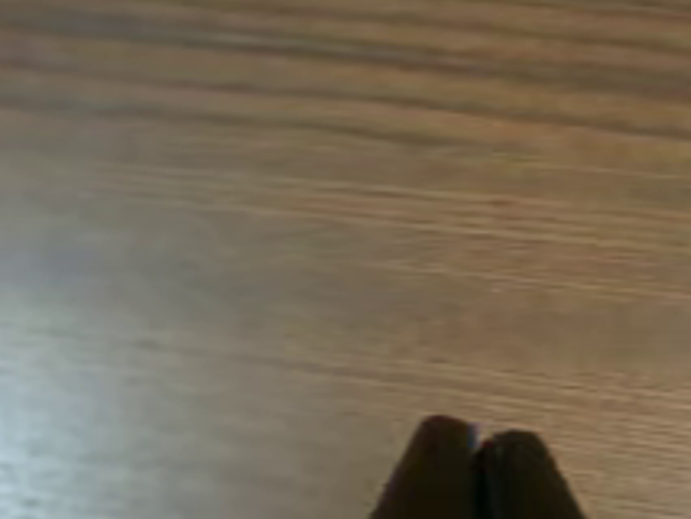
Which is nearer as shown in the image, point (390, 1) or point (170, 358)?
point (390, 1)

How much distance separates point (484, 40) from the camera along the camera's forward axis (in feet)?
0.857

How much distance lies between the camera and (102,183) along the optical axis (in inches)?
12.38

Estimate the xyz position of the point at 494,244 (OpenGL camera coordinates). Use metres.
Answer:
(0.040, 0.004, -0.276)

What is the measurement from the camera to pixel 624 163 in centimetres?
25.7

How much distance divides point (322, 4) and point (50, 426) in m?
0.166

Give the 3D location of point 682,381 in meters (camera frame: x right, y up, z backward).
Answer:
(0.089, -0.032, -0.269)

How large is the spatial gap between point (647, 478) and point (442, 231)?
0.088 metres

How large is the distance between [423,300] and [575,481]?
0.219ft

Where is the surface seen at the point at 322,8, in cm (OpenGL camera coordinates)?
(-0.5, 6.5, -27.5)

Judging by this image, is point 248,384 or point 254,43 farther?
point 248,384

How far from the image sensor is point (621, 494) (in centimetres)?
28.5

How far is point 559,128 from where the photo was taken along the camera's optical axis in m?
0.260

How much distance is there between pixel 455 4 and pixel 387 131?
38 mm

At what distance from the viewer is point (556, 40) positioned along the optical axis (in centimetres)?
25.4

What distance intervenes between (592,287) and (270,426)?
10.8 cm

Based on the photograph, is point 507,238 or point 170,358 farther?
point 170,358

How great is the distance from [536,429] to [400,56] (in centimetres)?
10.8

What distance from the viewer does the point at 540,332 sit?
0.279 m

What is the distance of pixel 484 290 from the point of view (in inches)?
11.06

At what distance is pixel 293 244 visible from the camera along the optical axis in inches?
11.71
